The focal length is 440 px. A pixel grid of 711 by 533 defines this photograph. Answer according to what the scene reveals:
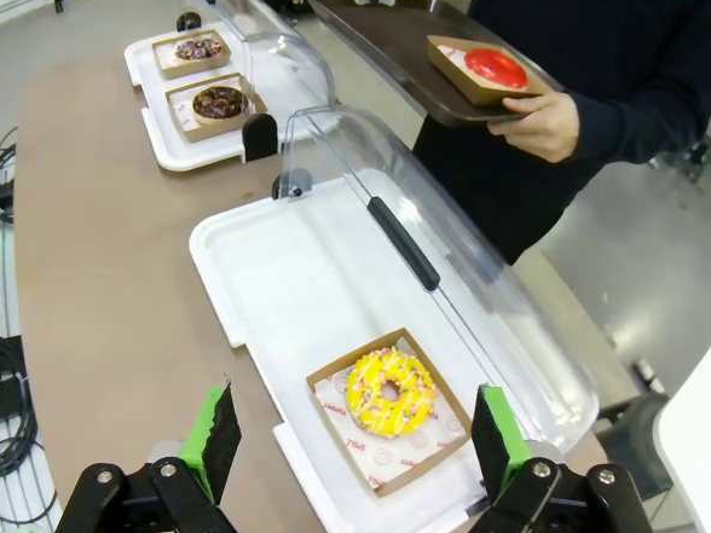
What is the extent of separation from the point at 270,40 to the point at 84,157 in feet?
1.18

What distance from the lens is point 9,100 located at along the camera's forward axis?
1839 mm

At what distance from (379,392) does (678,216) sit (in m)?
2.83

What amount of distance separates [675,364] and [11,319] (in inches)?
94.86

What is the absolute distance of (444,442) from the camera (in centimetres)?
43.6

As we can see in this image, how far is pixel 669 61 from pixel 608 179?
2248 mm

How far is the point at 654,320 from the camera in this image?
178.7 cm

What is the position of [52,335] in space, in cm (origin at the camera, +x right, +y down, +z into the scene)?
(-37.0, 8.2, 44.1)

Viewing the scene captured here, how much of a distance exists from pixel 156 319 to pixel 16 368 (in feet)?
1.00

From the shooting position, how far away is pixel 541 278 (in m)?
1.75

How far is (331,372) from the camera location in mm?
455

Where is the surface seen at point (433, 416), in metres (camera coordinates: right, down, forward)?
(0.084, 0.159, 0.444)

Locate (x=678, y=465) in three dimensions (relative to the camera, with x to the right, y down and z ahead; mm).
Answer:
(474, 286, 464)

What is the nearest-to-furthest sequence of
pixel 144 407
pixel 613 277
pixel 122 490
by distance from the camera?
pixel 122 490, pixel 144 407, pixel 613 277

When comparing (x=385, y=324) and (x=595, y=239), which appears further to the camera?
(x=595, y=239)

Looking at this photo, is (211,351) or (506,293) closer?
(506,293)

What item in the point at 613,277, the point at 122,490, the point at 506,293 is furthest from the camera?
the point at 613,277

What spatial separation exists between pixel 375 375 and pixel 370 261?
167 mm

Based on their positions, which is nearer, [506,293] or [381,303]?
[506,293]

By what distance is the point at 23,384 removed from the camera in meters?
0.51

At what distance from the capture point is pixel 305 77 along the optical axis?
674 mm

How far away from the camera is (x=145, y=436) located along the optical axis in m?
0.40

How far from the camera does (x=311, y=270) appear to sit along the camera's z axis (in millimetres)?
540
